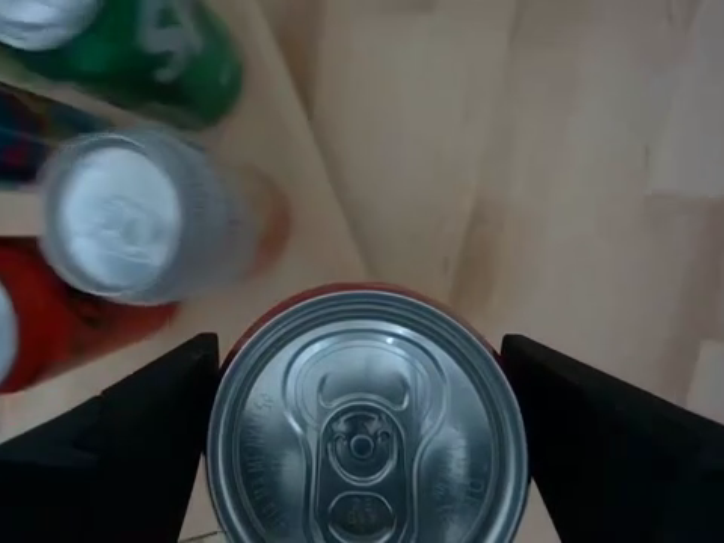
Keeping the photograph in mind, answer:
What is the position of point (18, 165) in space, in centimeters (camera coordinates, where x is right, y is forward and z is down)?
(-15.7, 20.9, -4.9)

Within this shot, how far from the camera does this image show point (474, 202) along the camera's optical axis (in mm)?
303

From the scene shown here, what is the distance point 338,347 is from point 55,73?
0.511 ft

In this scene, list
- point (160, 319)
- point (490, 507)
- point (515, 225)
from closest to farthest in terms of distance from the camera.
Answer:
point (490, 507)
point (160, 319)
point (515, 225)

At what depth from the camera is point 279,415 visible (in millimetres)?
90

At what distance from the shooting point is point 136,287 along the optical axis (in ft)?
0.506

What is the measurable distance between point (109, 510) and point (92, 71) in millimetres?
170

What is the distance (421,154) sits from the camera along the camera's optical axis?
1.000ft

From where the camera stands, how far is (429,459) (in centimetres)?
8.8

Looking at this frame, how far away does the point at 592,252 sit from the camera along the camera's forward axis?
0.298 m

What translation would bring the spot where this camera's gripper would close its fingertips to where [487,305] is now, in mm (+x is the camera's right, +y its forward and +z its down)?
(77, 197, 1)

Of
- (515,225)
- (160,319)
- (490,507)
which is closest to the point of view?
(490,507)

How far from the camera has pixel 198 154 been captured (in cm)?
17.1

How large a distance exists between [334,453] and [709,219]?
0.290 metres

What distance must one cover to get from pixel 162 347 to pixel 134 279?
147 millimetres

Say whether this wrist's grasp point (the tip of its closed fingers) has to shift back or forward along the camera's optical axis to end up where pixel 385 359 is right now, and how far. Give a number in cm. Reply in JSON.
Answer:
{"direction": "back", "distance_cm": 1.8}

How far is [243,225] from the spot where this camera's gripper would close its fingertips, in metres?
0.100

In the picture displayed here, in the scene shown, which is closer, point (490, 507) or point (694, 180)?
point (490, 507)

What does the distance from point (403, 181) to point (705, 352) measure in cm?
19.9

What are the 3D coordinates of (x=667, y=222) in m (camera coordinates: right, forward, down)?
(0.173, 0.292, -0.028)

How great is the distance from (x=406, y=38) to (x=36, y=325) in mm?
255

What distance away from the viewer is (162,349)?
0.939 ft

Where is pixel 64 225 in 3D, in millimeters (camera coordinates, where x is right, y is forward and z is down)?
(-101, 156, -16)

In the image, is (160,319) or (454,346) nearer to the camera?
(454,346)

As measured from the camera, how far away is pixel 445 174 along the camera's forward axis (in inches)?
11.97

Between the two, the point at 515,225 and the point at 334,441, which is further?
the point at 515,225

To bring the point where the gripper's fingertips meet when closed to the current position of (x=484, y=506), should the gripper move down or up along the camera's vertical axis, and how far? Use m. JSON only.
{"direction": "down", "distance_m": 0.020}
